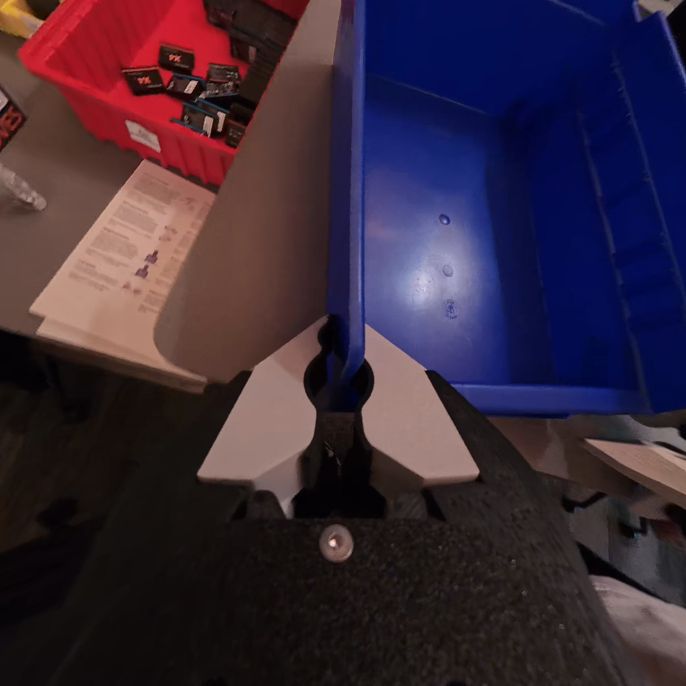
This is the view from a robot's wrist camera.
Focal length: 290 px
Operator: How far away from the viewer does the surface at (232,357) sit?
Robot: Around 16.9cm
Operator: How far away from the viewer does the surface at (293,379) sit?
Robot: Around 9.2cm
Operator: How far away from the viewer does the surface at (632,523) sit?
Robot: Around 147.3cm
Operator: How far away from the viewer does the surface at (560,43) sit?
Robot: Around 21.9cm
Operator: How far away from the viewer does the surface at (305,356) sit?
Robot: Around 10.2cm
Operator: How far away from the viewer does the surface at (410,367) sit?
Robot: Around 9.8cm
